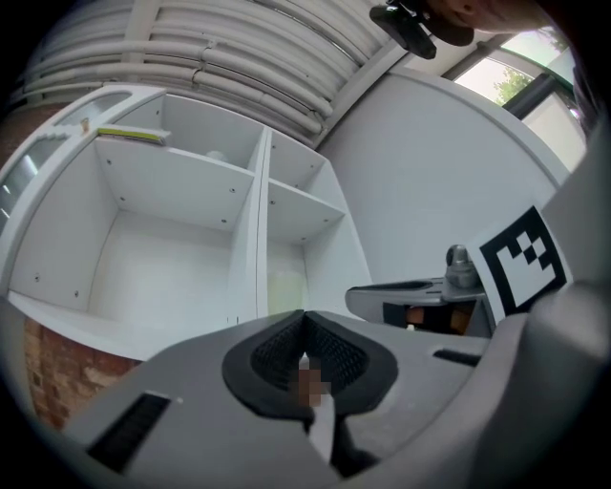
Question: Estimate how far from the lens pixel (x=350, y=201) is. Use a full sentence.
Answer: Pixel (x=350, y=201) lies at roughly 86.6 cm from the camera.

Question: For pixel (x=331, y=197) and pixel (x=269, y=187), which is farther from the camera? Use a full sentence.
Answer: Between pixel (x=331, y=197) and pixel (x=269, y=187), the greater distance from the camera belongs to pixel (x=331, y=197).

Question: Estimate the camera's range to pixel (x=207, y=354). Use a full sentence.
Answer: Pixel (x=207, y=354) lies at roughly 4.7 cm from the camera.

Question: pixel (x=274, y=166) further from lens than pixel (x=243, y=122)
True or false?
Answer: True

